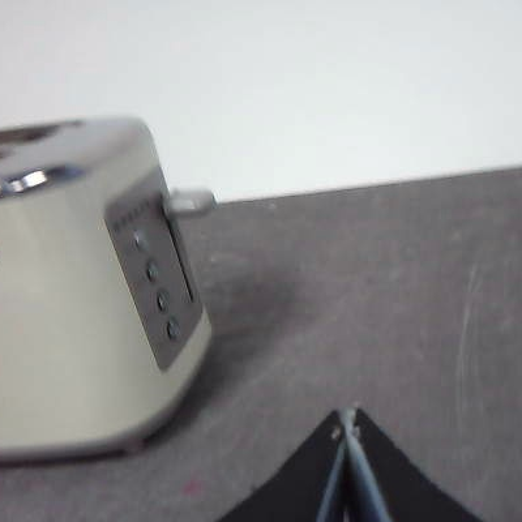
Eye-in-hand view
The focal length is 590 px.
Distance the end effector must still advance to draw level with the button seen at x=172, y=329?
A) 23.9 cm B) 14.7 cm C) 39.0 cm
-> A)
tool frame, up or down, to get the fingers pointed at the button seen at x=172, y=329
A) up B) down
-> B)
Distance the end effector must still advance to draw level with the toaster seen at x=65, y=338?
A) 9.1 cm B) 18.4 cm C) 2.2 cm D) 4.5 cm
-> B)
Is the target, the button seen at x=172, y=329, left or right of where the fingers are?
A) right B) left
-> B)
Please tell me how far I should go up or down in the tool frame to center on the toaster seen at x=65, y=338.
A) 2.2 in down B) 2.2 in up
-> A)
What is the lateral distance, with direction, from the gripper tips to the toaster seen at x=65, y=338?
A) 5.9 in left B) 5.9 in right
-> A)
